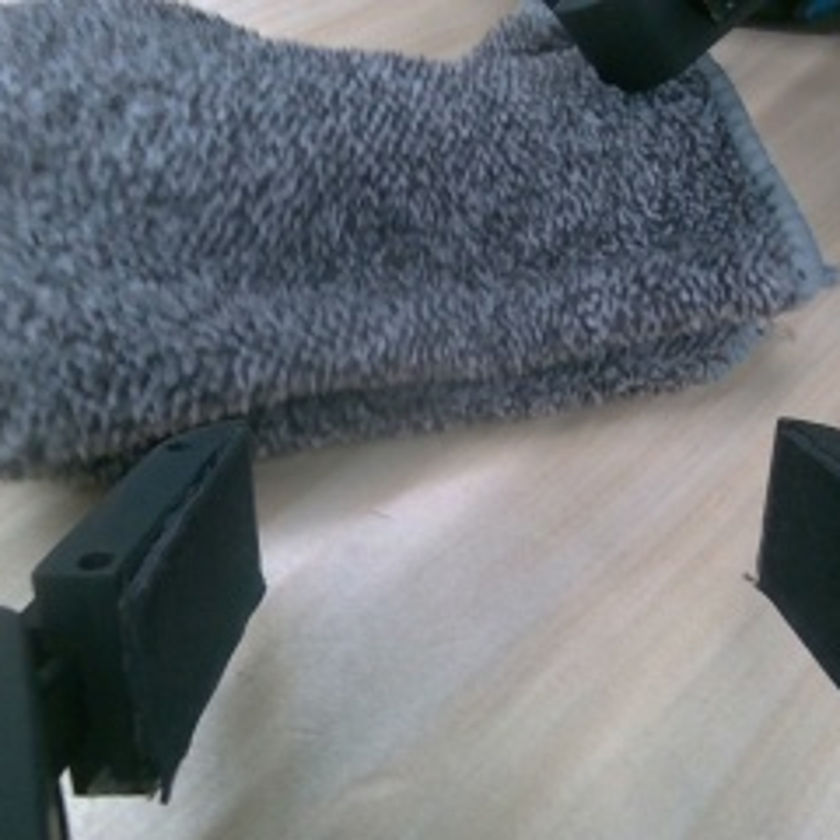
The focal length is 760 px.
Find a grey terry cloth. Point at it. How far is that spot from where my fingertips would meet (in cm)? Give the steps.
Where the fingertips would meet: at (502, 471), depth ≈ 11.4 cm
Grey terry cloth: at (330, 243), depth ≈ 12.2 cm
Ahead = object depth - fingertip depth = 12.2 - 11.4 = 0.8 cm
Right of the fingertips ≈ -2.7 cm
Down from the fingertips ≈ -3.6 cm
Distance = sqrt(ahead^2 + right^2 + down^2) = sqrt(0.8^2 + (-2.7)^2 + (-3.6)^2) = 4.6 cm
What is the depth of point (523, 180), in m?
0.130
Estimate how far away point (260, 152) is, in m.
0.117
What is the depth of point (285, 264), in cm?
12.0
